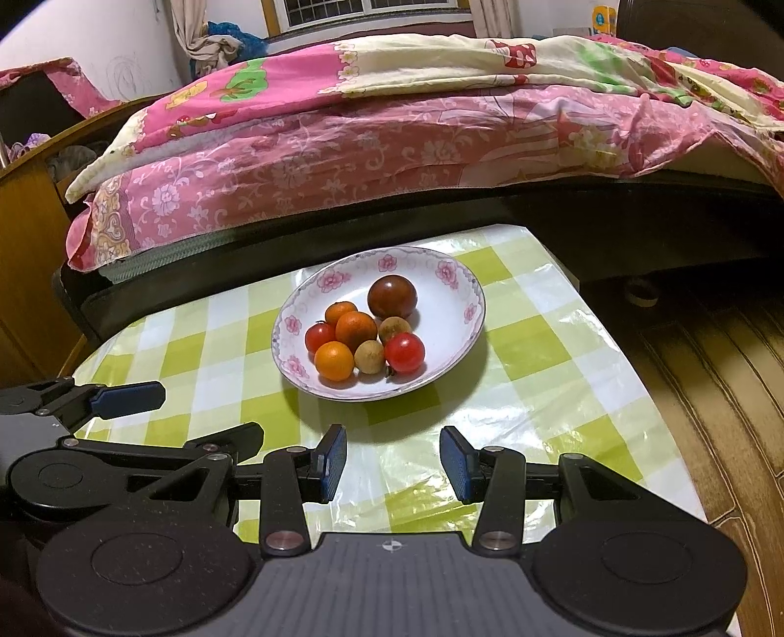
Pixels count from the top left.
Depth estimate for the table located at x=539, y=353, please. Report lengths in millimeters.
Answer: 281
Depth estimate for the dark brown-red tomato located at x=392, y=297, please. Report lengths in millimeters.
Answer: 306
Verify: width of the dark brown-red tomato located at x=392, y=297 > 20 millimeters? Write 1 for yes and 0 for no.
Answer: 1
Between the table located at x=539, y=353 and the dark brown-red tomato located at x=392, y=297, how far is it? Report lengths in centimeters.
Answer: 13.2
